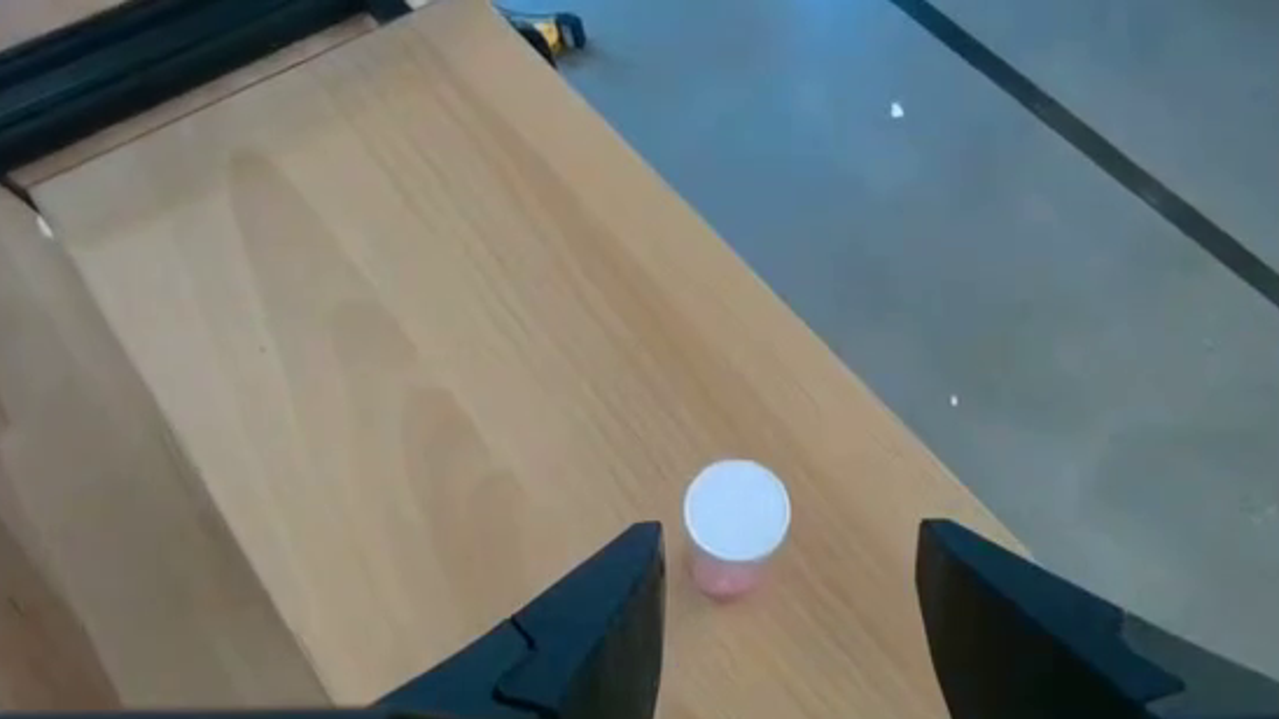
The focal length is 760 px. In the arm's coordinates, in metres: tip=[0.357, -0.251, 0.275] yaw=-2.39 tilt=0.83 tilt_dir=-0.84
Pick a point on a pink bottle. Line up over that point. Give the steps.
Pink bottle: at (738, 526)
Where the gripper would land: (753, 681)
Offset right in the picture ≈ -0.007 m
Offset up in the picture ≈ 0.027 m
Picture right, in the arm's axes = (cos(yaw), sin(yaw)) = (cos(-2.39), sin(-2.39)) = (-0.731, -0.683)
Picture up, in the arm's axes = (-sin(yaw), cos(yaw)) = (0.683, -0.731)
Move = offset right × picture right + offset up × picture up = -0.007 × (-0.731, -0.683) + 0.027 × (0.683, -0.731) = (0.024, -0.015) m
Target = tip + move = (0.357, -0.251) + (0.024, -0.015) = (0.381, -0.266) m
Distance to move = √(0.024² + (-0.015)²) = 0.028 m
Already lined up (within 0.02 m)? 0.028 ≥ 0.02, so no
